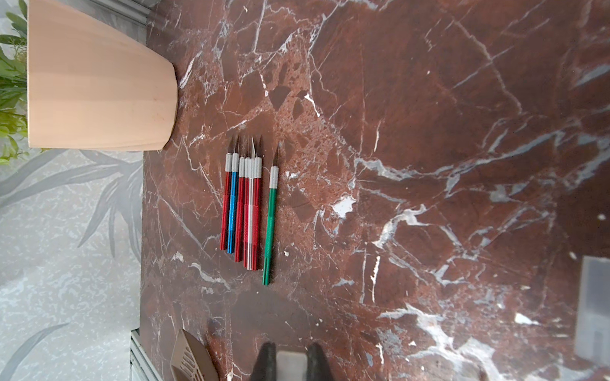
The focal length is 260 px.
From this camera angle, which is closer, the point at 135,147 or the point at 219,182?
the point at 219,182

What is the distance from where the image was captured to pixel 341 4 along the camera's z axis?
22.0cm

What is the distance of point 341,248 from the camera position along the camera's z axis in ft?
0.682

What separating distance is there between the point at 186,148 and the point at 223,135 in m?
0.116

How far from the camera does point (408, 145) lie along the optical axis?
0.178 metres

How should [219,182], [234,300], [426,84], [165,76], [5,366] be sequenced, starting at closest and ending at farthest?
[426,84], [234,300], [219,182], [165,76], [5,366]

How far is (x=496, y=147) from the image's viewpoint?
0.147m

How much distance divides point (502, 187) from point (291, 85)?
18.7cm

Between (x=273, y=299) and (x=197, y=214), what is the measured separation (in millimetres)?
192

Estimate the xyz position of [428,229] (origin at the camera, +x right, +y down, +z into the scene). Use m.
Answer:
(0.077, 0.023, 0.167)

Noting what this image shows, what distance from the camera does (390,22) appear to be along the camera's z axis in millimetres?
191

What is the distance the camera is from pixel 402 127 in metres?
0.181

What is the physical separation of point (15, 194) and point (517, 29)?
751mm

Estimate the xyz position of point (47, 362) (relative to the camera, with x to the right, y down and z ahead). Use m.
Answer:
(-0.557, 0.346, 0.498)

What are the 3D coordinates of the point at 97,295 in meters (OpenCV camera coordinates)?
(-0.489, 0.231, 0.560)

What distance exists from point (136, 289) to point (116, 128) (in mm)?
428

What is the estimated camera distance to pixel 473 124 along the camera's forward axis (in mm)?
155

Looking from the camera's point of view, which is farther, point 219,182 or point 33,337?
point 33,337

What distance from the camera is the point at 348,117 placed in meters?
0.210

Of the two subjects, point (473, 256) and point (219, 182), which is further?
point (219, 182)

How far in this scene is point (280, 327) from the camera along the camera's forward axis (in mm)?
250

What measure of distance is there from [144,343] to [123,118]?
1.525 ft

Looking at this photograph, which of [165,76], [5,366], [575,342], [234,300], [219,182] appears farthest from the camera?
[5,366]
